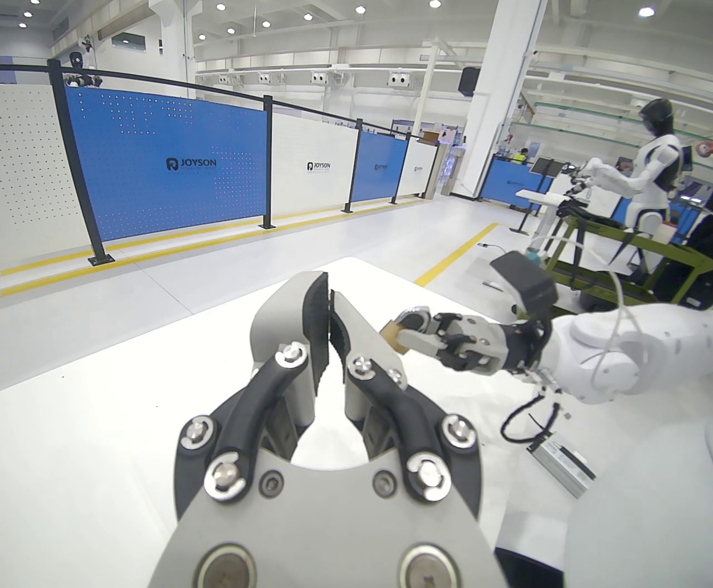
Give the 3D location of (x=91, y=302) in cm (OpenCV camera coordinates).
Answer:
(-136.5, 3.0, 140.7)

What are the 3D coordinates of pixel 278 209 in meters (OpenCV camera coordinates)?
(-0.638, -0.950, 2.862)

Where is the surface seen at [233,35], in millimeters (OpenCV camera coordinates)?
(-2406, -6042, 5731)

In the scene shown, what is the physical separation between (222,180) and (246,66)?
591.2cm

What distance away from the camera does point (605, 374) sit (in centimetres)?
28.0

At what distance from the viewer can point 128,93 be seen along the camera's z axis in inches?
59.74

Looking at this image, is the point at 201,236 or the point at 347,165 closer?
the point at 201,236

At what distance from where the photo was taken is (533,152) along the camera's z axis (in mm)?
5183

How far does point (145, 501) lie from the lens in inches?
10.68

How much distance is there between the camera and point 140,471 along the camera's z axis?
0.970 ft

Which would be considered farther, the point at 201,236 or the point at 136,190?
the point at 201,236

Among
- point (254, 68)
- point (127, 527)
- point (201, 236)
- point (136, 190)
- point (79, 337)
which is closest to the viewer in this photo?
point (127, 527)

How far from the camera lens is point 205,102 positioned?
6.170ft

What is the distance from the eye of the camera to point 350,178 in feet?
11.753

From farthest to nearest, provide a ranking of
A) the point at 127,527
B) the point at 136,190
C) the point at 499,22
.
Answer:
the point at 499,22 > the point at 136,190 > the point at 127,527

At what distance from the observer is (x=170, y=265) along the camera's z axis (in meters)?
1.838

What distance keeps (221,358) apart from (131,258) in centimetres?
189.0

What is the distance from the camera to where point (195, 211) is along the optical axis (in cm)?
217.6

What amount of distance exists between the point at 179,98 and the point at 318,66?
546.8 cm

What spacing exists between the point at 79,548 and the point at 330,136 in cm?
346.1

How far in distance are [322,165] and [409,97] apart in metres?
3.872

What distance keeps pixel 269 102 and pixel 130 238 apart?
5.341 ft

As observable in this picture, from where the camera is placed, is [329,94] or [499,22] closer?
[499,22]
